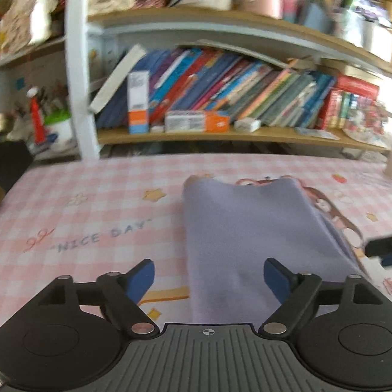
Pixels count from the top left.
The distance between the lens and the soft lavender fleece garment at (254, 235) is 222mm.
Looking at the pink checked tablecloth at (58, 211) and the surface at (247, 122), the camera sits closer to the pink checked tablecloth at (58, 211).
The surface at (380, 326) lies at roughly 43mm from the camera.
